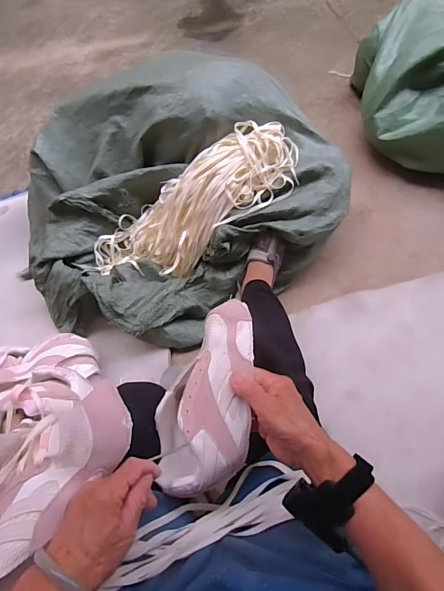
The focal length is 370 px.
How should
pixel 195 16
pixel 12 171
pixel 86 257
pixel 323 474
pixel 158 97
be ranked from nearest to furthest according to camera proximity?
1. pixel 323 474
2. pixel 158 97
3. pixel 86 257
4. pixel 12 171
5. pixel 195 16

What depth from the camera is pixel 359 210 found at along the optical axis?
41.78 inches

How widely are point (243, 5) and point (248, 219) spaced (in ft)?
4.544

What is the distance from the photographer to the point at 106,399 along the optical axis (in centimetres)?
37.9

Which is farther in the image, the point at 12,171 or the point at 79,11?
the point at 79,11

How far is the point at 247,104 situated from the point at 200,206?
0.251 m

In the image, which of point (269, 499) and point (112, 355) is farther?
point (112, 355)

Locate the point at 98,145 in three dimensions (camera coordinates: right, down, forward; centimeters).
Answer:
(-29.7, -36.1, 90.0)

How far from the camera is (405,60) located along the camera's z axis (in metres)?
1.025

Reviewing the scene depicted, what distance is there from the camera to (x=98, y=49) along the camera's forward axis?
153.6 cm

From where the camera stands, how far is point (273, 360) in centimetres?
57.7

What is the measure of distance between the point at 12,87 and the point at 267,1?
1159 millimetres

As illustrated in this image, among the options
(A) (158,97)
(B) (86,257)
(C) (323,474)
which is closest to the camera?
(C) (323,474)

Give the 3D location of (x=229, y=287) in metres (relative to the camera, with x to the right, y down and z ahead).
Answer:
(0.018, -0.018, 0.889)

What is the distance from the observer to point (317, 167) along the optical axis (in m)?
0.855

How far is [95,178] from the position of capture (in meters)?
0.907

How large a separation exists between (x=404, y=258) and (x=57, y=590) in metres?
0.944

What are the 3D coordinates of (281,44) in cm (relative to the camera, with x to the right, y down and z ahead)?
(24.0, -101.3, 151.0)

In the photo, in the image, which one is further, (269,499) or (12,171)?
(12,171)

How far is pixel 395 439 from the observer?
2.671ft

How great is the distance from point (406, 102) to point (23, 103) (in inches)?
52.07

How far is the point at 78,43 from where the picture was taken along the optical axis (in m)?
1.537

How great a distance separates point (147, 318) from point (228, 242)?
24.9 cm
